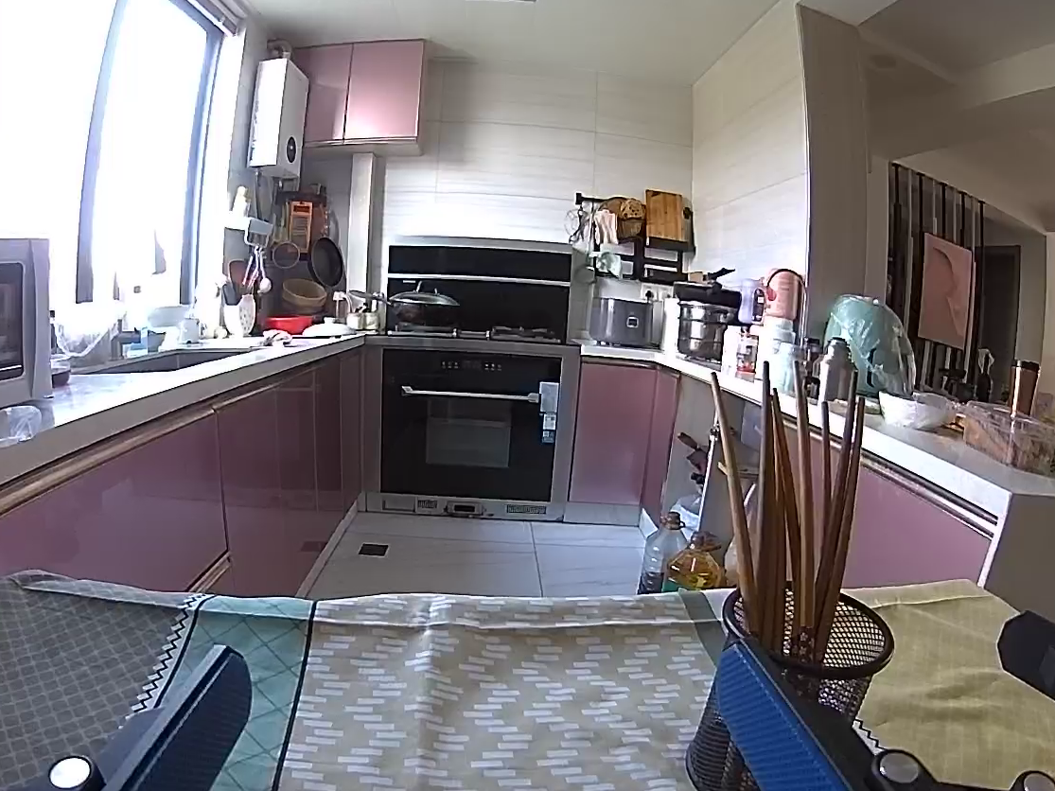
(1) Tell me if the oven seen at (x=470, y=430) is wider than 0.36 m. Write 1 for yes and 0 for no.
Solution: 1
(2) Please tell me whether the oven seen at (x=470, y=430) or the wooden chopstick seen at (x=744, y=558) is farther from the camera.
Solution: the oven
